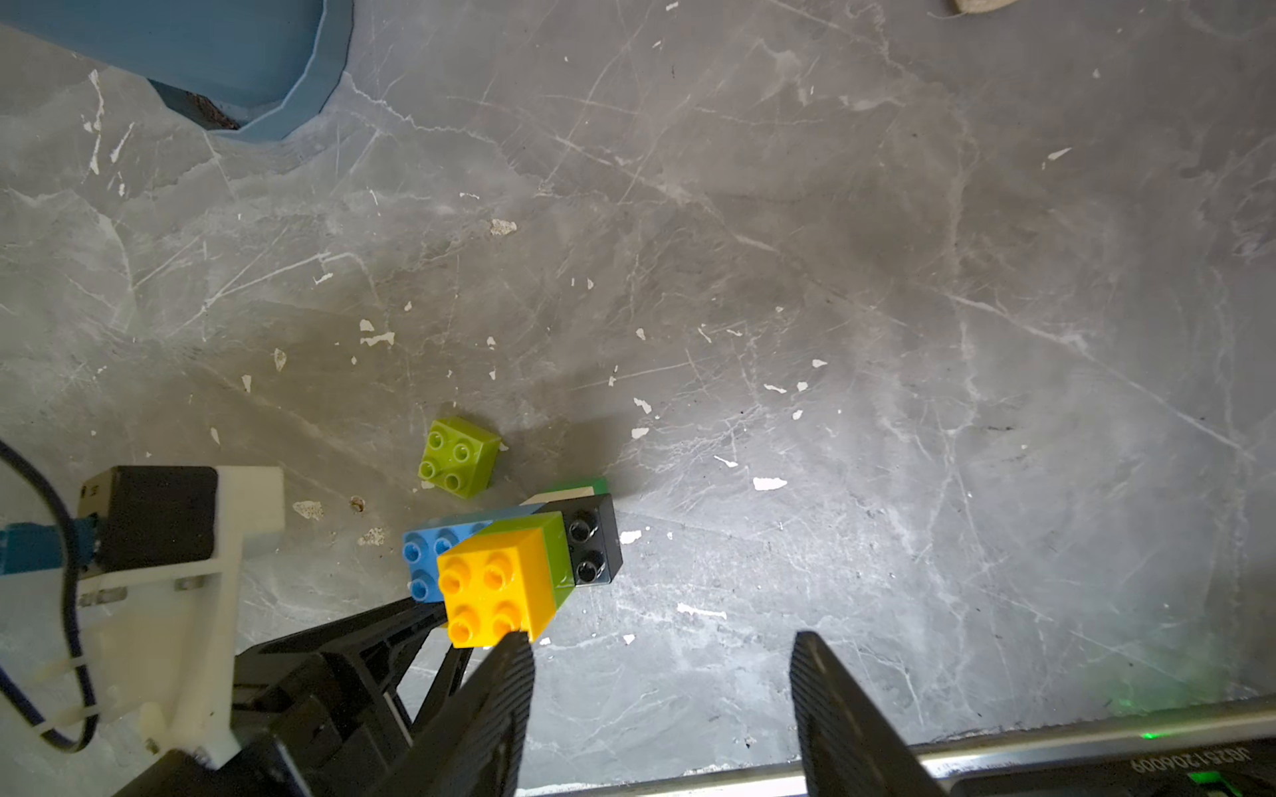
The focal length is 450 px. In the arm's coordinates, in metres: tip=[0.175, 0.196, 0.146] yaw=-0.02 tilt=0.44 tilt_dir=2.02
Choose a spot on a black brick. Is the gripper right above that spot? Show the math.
Black brick: pixel (594, 546)
Going straight down, the gripper lands at: (711, 482)
Gap right in the picture ≈ -0.045 m
Gap up in the picture ≈ -0.015 m
Picture right, in the arm's axes = (cos(yaw), sin(yaw)) = (cos(-0.02), sin(-0.02)) = (1.000, -0.020)
Picture up, in the arm's axes = (-sin(yaw), cos(yaw)) = (0.020, 1.000)
Move = gap right * picture right + gap up * picture up = -0.045 * (1.000, -0.020) + (-0.015) * (0.020, 1.000) = (-0.045, -0.014) m
New position = tip + move = (0.175, 0.196) + (-0.045, -0.014) = (0.130, 0.182) m
Distance to move = sqrt((-0.045)^2 + (-0.014)^2) = 0.047 m
Lined up (within 0.02 m)? 0.047 >= 0.02, so no
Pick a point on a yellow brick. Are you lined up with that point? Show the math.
Yellow brick: pixel (493, 587)
Going straight down, the gripper lands at: (711, 482)
Gap right in the picture ≈ -0.065 m
Gap up in the picture ≈ -0.012 m
Picture right, in the arm's axes = (cos(yaw), sin(yaw)) = (cos(-0.02), sin(-0.02)) = (1.000, -0.020)
Picture up, in the arm's axes = (-sin(yaw), cos(yaw)) = (0.020, 1.000)
Move = gap right * picture right + gap up * picture up = -0.065 * (1.000, -0.020) + (-0.012) * (0.020, 1.000) = (-0.065, -0.011) m
New position = tip + move = (0.175, 0.196) + (-0.065, -0.011) = (0.110, 0.185) m
Distance to move = sqrt((-0.065)^2 + (-0.011)^2) = 0.066 m
Lined up (within 0.02 m)? 0.066 >= 0.02, so no
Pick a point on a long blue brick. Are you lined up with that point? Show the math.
Long blue brick: pixel (423, 552)
Going straight down, the gripper lands at: (711, 482)
Gap right in the picture ≈ -0.121 m
Gap up in the picture ≈ -0.019 m
Picture right, in the arm's axes = (cos(yaw), sin(yaw)) = (cos(-0.02), sin(-0.02)) = (1.000, -0.020)
Picture up, in the arm's axes = (-sin(yaw), cos(yaw)) = (0.020, 1.000)
Move = gap right * picture right + gap up * picture up = -0.121 * (1.000, -0.020) + (-0.019) * (0.020, 1.000) = (-0.121, -0.017) m
New position = tip + move = (0.175, 0.196) + (-0.121, -0.017) = (0.054, 0.179) m
Distance to move = sqrt((-0.121)^2 + (-0.017)^2) = 0.122 m
Lined up (within 0.02 m)? 0.122 >= 0.02, so no
